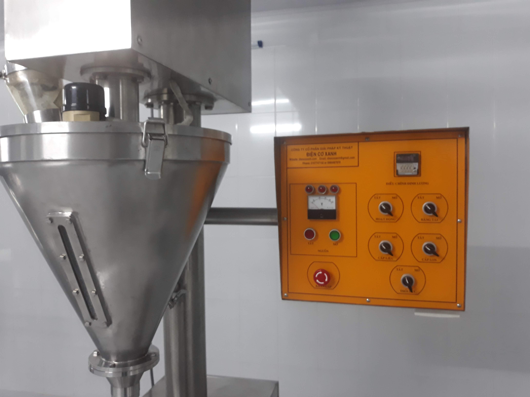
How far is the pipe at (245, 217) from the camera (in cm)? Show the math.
Endpoints: (206, 216), (277, 217)
Physical size ~ 19.4 cm
Size in the image = sqrt((277 - 206)**2 + (217 - 216)**2) = 71 px
Focal length ~ 410 px
Depth = focal length * physical size / size in the image = 410 * 19.4 / 71 = 112.0 cm
